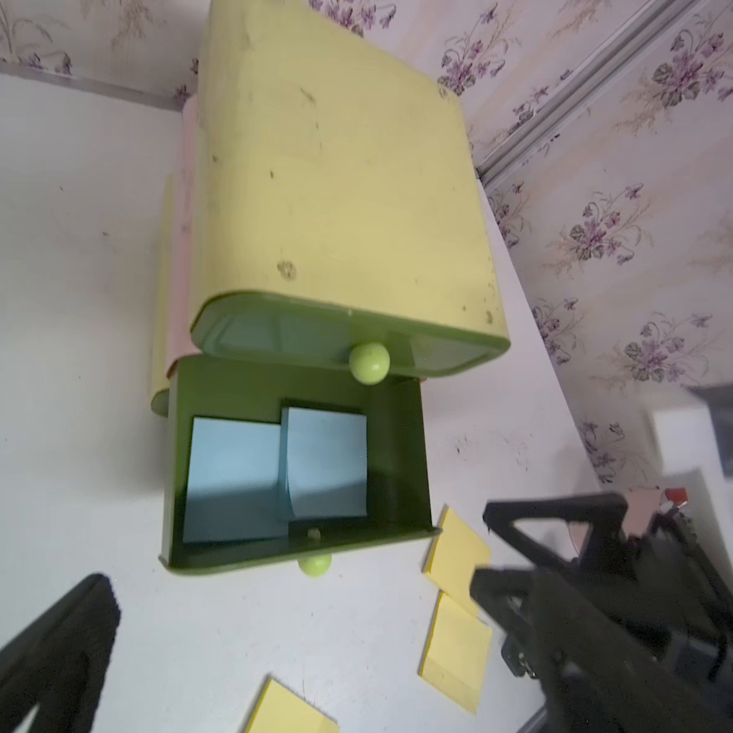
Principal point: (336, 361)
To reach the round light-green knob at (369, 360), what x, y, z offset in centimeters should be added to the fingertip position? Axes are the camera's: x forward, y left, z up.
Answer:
(14.1, -2.1, 5.1)
